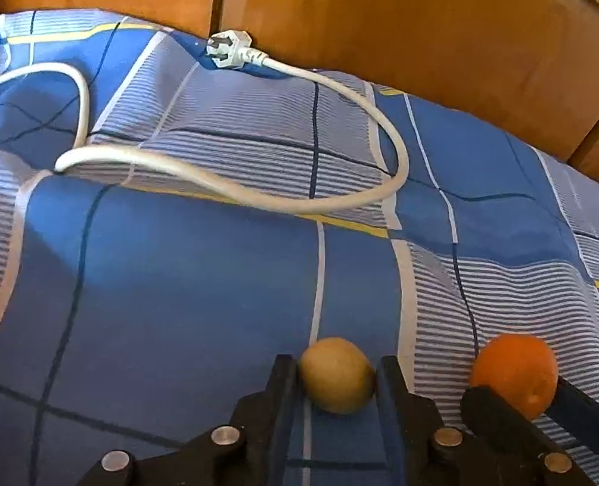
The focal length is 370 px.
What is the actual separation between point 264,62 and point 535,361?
254 mm

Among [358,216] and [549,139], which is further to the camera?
[549,139]

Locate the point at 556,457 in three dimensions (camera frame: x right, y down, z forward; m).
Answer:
(0.058, 0.048, 0.057)

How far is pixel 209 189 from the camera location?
0.142m

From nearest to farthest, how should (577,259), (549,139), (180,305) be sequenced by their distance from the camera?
(180,305)
(577,259)
(549,139)

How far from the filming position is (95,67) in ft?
0.713

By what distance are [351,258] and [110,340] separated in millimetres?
103

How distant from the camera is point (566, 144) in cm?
30.8

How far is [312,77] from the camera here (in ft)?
0.786

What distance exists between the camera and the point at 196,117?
0.197 meters

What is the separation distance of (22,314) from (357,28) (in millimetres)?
285

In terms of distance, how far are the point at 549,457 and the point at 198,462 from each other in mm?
80

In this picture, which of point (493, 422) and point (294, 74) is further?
point (294, 74)

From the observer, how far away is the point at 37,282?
12.0cm

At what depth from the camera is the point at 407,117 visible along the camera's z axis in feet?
0.823

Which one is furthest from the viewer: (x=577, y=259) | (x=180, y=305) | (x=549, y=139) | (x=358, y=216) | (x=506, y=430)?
(x=549, y=139)

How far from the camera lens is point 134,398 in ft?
0.355

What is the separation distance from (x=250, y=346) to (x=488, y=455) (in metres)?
0.087

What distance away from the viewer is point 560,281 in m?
0.178

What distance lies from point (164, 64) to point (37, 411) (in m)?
0.216

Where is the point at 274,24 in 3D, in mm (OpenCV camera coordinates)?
(-23, -173, 253)

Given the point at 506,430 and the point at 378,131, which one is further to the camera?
the point at 378,131

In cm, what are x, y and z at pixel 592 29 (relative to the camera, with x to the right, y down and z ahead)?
(25.4, -20.2, 20.6)
